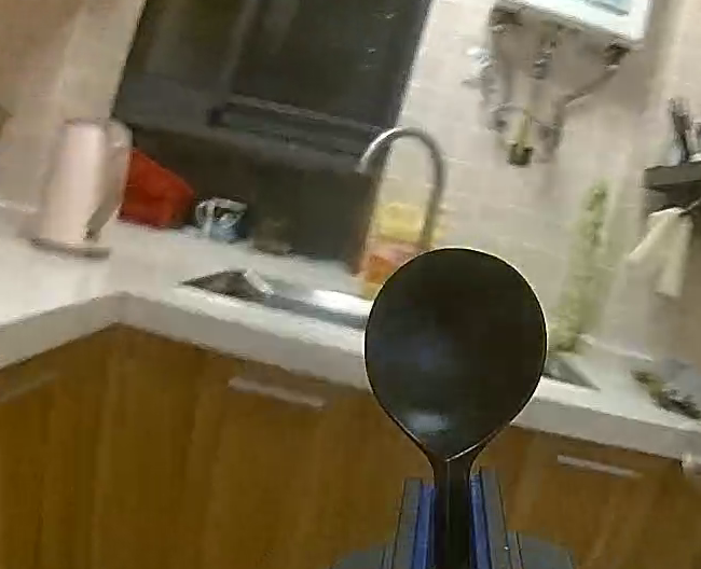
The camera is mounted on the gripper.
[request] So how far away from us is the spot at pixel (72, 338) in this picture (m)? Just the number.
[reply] 0.813
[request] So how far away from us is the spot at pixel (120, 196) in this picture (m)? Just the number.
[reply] 1.164
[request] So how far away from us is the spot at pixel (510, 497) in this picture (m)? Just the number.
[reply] 0.951
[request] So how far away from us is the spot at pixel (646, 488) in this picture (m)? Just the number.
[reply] 0.930
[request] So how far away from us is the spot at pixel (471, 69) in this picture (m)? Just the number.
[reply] 1.458
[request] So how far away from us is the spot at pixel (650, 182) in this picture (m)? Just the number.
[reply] 1.220
